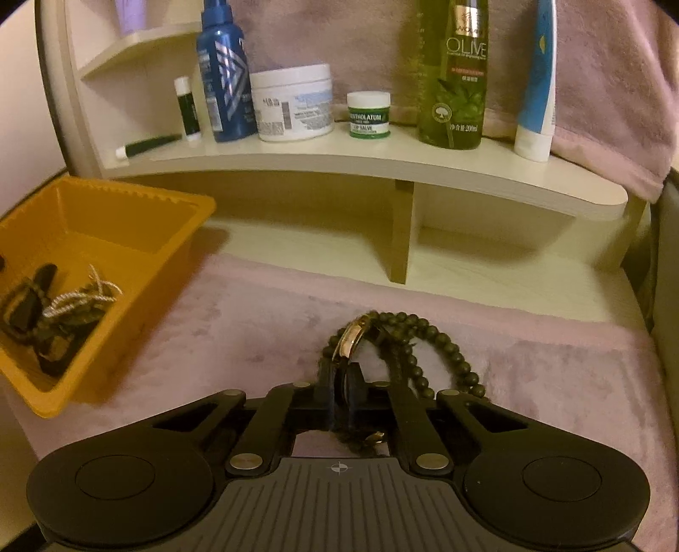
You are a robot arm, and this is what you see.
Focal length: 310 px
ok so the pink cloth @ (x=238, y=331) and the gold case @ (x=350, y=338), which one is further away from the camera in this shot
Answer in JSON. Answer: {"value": "pink cloth"}
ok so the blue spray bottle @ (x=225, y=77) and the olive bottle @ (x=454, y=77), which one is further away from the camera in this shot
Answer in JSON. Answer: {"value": "blue spray bottle"}
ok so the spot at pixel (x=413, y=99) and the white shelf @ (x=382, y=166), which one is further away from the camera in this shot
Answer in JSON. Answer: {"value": "spot at pixel (x=413, y=99)"}
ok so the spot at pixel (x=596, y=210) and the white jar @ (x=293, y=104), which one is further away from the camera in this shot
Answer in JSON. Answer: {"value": "white jar @ (x=293, y=104)"}
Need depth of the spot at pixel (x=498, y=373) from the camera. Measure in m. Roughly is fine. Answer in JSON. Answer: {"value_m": 0.17}
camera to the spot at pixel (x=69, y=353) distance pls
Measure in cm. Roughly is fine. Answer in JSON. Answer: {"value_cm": 18}
